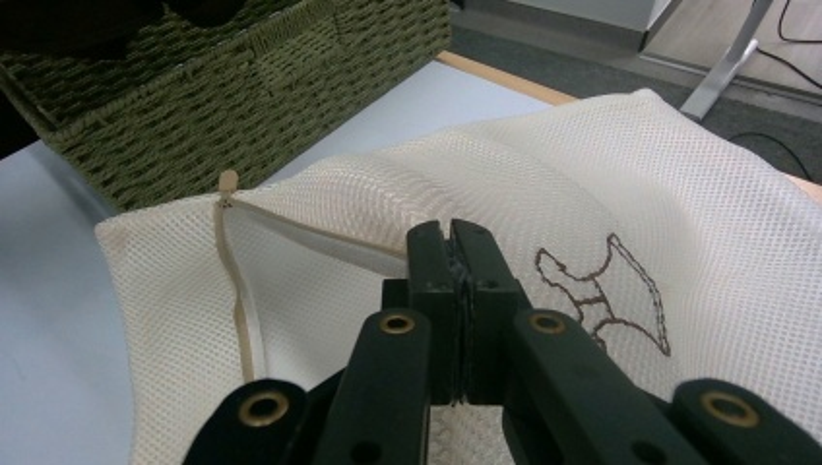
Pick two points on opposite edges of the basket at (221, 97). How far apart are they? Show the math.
Real span ~ 36.4 cm
Opposite edges: (39, 135), (441, 50)
Span in pixels = sqrt((441 - 39)**2 + (135 - 50)**2) = 411 px
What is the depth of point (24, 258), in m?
0.36
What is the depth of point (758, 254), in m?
0.27
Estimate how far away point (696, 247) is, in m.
0.28
